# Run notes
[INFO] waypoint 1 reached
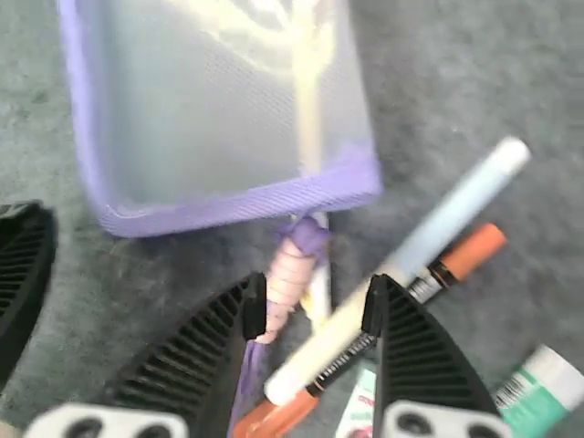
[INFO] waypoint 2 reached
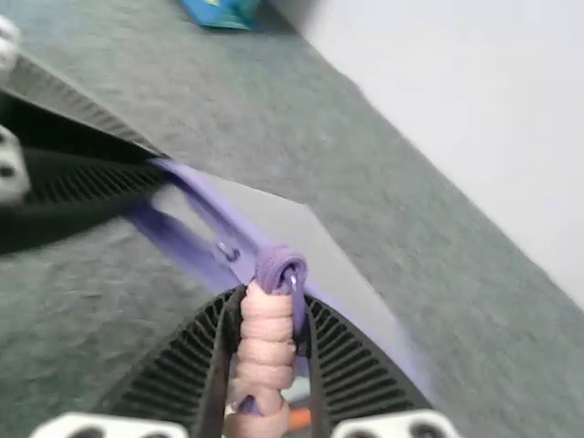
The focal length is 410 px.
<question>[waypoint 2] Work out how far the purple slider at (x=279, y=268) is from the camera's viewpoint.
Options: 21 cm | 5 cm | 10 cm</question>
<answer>10 cm</answer>
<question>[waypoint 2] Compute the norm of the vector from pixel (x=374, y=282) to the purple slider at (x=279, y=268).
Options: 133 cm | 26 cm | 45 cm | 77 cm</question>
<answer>26 cm</answer>
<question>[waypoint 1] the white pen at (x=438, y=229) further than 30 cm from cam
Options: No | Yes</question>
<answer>No</answer>
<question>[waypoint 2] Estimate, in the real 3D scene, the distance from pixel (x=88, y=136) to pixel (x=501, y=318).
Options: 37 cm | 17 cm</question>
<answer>37 cm</answer>
